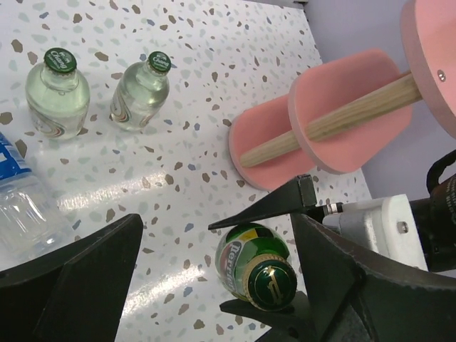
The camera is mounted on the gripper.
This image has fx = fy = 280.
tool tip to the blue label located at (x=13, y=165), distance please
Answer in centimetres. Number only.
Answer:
30.1
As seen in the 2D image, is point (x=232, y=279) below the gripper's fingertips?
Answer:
yes
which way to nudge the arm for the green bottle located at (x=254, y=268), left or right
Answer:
right
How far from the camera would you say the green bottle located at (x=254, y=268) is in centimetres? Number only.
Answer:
17.2
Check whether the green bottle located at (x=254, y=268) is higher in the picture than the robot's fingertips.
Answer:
no
